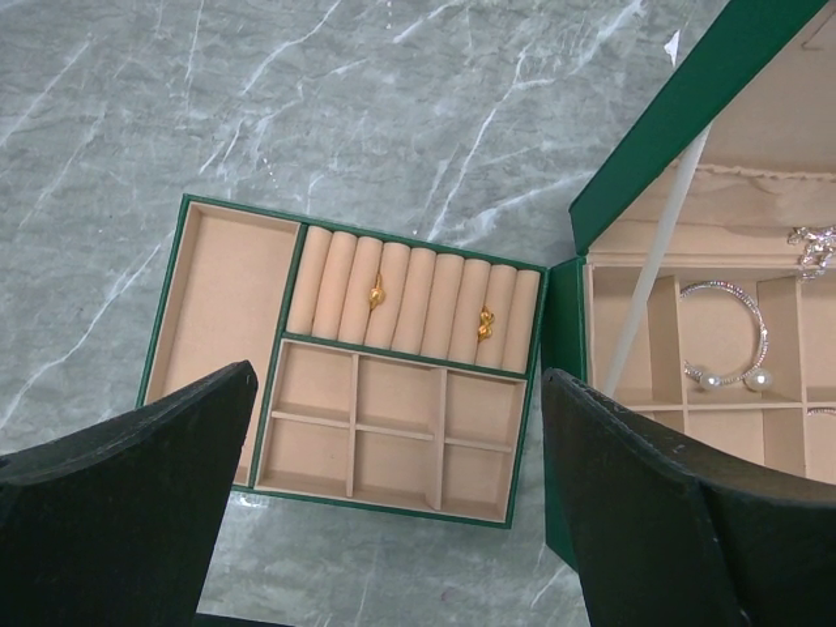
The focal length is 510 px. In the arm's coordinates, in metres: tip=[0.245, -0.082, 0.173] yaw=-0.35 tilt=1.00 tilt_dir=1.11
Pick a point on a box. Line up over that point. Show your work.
Box: at (389, 346)
Spot straight below the gripper: (362, 375)
Error right in the picture: about 0.015 m
Error up in the picture: about 0.017 m
Picture right, in the arm's axes = (cos(yaw), sin(yaw)) = (cos(-0.35), sin(-0.35)) = (0.939, -0.343)
Picture up, in the arm's axes = (-sin(yaw), cos(yaw)) = (0.343, 0.939)
Move = error right * picture right + error up * picture up = 0.015 * (0.939, -0.343) + 0.017 * (0.343, 0.939) = (0.020, 0.011) m
Goal = tip + move = (0.245, -0.082) + (0.020, 0.011) = (0.265, -0.071) m
Length of the move = sqrt(0.020^2 + 0.011^2) = 0.023 m
Lined up to begin with (within 0.02 m)? 0.023 >= 0.02, so no
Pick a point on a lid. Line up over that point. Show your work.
Lid: at (771, 149)
Spot straight below the gripper: (362, 375)
Error right in the picture: about 0.170 m
Error up in the picture: about 0.101 m
Picture right, in the arm's axes = (cos(yaw), sin(yaw)) = (cos(-0.35), sin(-0.35)) = (0.939, -0.343)
Picture up, in the arm's axes = (-sin(yaw), cos(yaw)) = (0.343, 0.939)
Move = error right * picture right + error up * picture up = 0.170 * (0.939, -0.343) + 0.101 * (0.343, 0.939) = (0.194, 0.037) m
Goal = tip + move = (0.245, -0.082) + (0.194, 0.037) = (0.439, -0.045) m
Length of the move = sqrt(0.194^2 + 0.037^2) = 0.197 m
Lined up to begin with (within 0.02 m)? 0.197 >= 0.02, so no
